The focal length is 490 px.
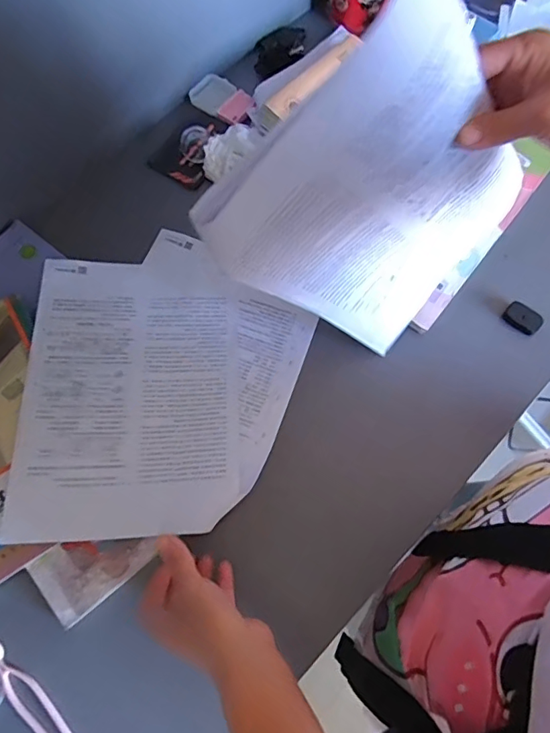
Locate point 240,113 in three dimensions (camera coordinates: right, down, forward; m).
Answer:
(-0.045, -0.330, 0.643)

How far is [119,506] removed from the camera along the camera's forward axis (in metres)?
0.449

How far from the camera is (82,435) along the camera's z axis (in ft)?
1.567

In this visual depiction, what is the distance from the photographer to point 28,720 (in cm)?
42.1

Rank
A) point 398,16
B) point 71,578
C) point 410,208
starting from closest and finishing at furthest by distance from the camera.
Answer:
point 398,16 → point 410,208 → point 71,578

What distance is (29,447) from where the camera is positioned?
1.545 feet

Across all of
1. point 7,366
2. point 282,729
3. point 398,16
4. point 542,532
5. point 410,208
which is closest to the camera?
point 398,16

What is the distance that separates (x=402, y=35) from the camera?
25.2 centimetres

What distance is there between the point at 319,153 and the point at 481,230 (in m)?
0.315

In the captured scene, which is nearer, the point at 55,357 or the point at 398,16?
the point at 398,16

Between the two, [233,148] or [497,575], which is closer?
[497,575]

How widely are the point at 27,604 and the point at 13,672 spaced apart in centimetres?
5.6

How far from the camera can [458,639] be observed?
0.366 m

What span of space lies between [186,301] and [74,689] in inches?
15.23

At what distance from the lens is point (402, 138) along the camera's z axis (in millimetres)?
314

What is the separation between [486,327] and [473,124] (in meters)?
0.256

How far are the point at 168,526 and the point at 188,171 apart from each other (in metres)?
0.434

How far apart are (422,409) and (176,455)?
0.262 meters

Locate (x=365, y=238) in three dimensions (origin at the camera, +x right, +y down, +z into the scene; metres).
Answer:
(0.074, -0.105, 0.402)

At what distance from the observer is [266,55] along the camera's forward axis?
2.206 ft

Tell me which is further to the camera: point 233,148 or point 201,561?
point 233,148

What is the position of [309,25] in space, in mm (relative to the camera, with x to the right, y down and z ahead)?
(49, -485, 701)

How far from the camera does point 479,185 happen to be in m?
0.419
